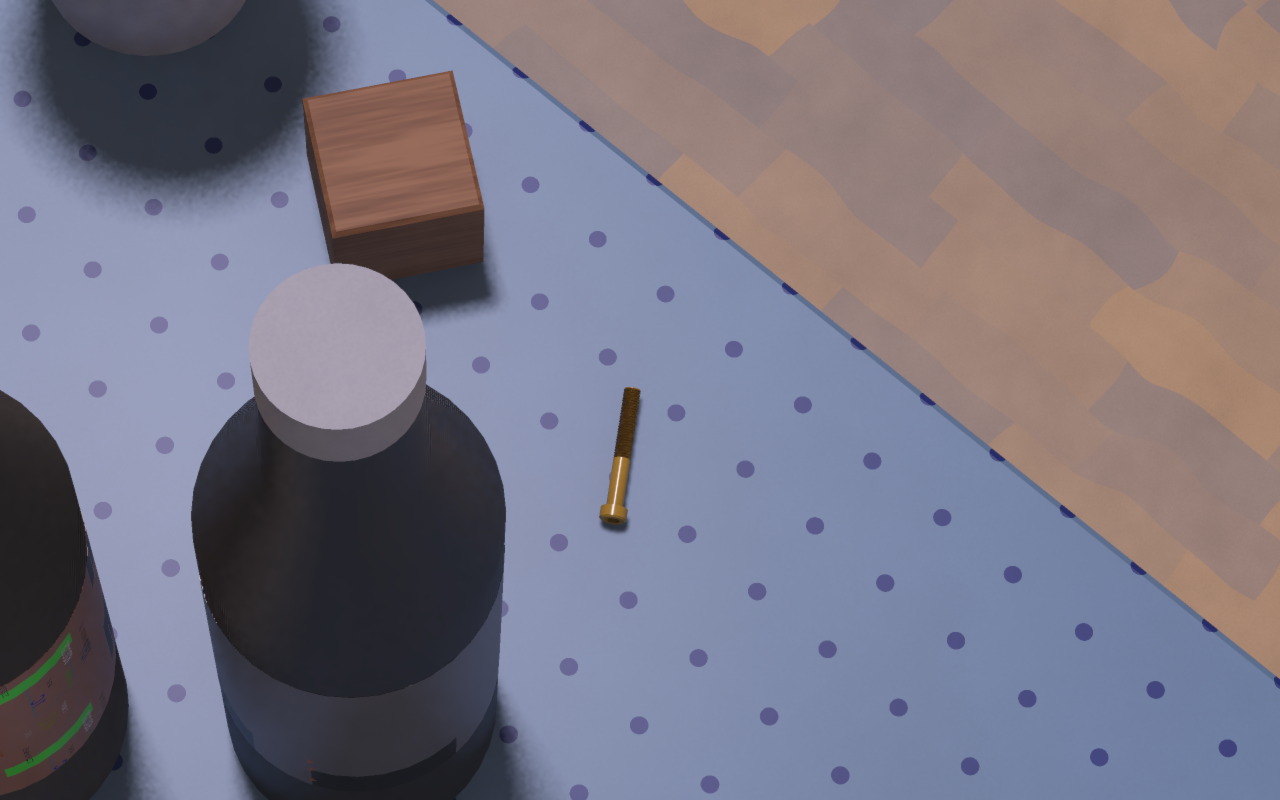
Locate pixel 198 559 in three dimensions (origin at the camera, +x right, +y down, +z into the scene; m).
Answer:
(-0.084, 0.030, 0.784)

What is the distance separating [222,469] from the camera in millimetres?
771

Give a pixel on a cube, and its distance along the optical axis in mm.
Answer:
[395,176], 924 mm

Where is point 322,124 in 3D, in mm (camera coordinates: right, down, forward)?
(-71, -62, 927)

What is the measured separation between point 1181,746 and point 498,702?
0.153m

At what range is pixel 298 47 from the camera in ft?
3.185

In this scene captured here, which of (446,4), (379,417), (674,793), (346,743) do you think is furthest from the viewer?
(446,4)

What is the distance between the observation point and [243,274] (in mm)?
951

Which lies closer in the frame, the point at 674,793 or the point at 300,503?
the point at 300,503

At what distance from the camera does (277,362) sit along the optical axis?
2.296 ft

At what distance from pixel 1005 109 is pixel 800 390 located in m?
0.918

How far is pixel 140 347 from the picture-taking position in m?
0.944

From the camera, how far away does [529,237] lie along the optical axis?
958 millimetres

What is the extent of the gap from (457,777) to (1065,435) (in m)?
0.931

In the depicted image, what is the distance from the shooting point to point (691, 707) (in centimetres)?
92.2

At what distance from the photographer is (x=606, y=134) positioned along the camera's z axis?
183.6 centimetres

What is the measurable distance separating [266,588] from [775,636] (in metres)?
0.190

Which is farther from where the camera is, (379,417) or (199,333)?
(199,333)
